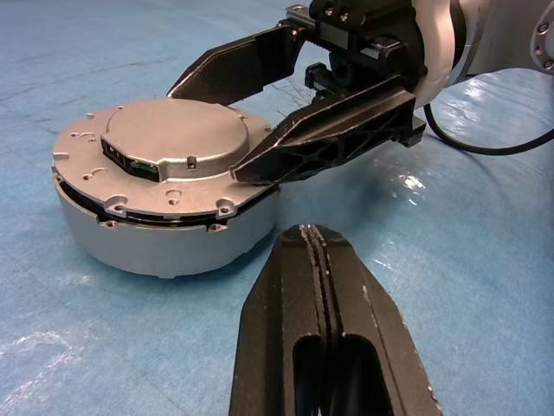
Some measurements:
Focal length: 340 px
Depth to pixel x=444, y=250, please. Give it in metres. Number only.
0.170

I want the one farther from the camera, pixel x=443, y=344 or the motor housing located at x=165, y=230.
pixel x=443, y=344

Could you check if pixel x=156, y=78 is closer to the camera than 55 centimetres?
yes

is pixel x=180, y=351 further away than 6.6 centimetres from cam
yes

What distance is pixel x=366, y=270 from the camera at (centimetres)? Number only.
7.2

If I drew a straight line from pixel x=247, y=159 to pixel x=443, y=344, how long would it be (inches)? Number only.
4.1

